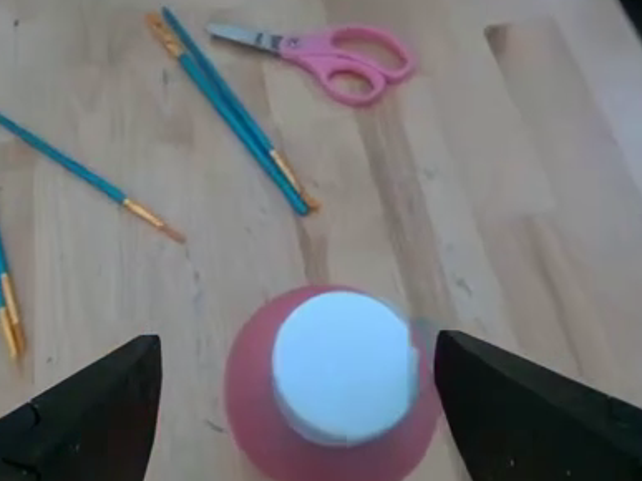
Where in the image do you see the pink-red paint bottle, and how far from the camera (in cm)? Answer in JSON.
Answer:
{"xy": [332, 400], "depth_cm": 9.6}

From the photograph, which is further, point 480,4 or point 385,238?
point 480,4

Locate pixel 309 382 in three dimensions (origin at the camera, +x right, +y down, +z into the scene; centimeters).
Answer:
(-0.2, 2.5, 9.6)

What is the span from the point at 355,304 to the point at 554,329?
0.210 metres

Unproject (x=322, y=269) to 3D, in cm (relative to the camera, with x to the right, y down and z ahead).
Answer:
(0.0, 1.5, 28.0)

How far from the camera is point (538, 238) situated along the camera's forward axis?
30.0cm

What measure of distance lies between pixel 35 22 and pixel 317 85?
0.190 m

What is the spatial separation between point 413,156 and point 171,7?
0.609 ft

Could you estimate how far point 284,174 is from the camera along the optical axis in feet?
0.974

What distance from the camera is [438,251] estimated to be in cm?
29.1

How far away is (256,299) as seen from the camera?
0.270 m

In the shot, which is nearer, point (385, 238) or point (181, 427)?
point (181, 427)

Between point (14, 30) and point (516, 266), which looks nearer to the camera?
point (516, 266)

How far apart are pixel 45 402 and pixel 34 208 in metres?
0.244

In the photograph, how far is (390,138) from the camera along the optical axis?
1.041ft

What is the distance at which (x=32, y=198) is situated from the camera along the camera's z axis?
11.03 inches

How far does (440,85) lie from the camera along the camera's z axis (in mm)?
337

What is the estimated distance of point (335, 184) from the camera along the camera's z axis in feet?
0.989
